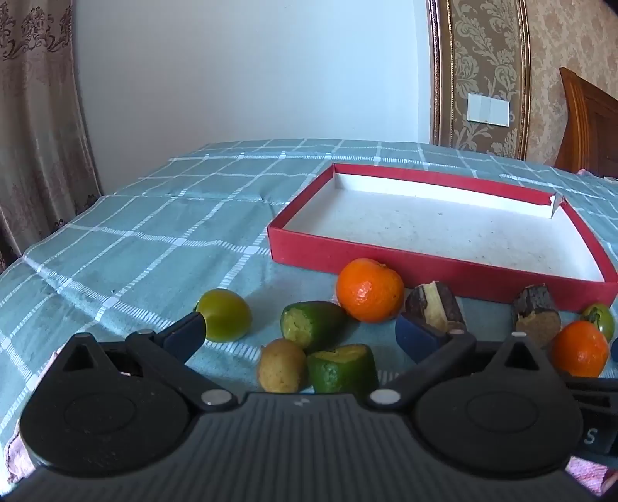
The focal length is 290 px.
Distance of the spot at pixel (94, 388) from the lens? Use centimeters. About 5.1cm.
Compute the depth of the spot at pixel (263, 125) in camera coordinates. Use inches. 33.4in or so.
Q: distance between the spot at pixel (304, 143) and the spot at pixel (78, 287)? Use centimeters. Close to 54.5cm.
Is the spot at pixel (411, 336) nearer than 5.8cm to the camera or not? No
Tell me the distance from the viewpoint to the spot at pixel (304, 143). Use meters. Depth: 0.633m.
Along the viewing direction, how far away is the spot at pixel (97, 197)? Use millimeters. About 931mm.
